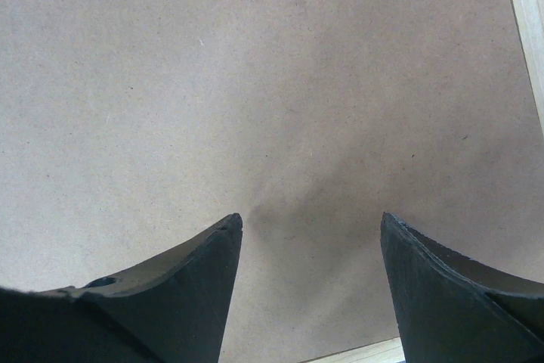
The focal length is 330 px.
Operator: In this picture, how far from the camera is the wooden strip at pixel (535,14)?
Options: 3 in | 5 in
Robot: 5 in
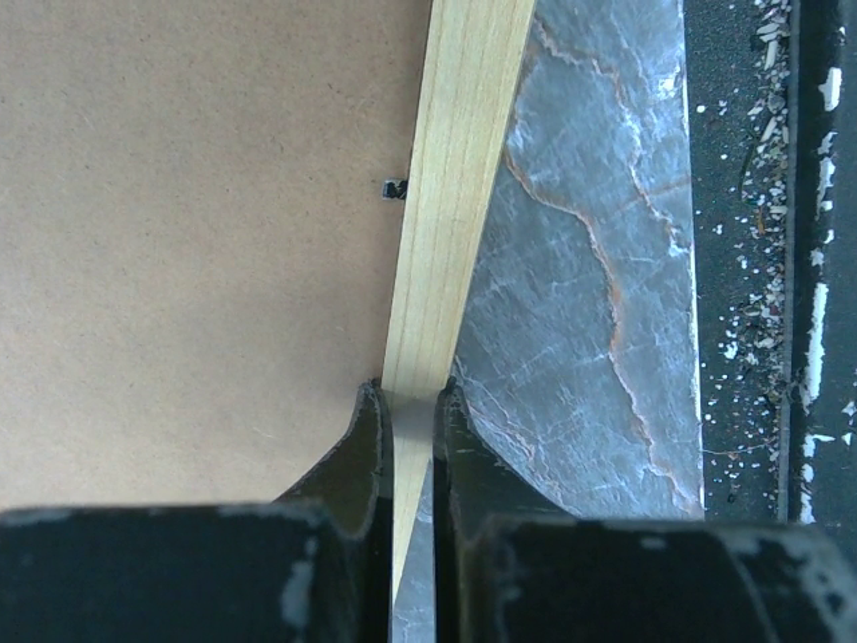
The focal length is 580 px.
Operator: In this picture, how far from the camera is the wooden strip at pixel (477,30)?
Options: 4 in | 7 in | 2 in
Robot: 4 in
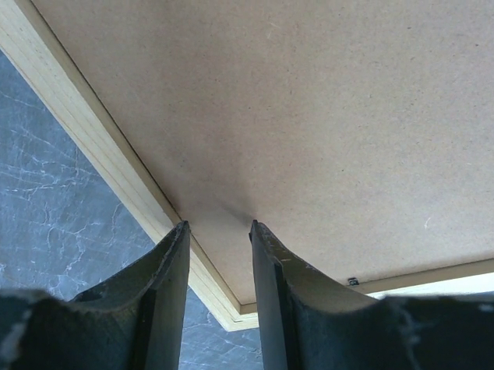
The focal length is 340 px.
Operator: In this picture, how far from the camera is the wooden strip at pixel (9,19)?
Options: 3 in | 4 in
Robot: 4 in
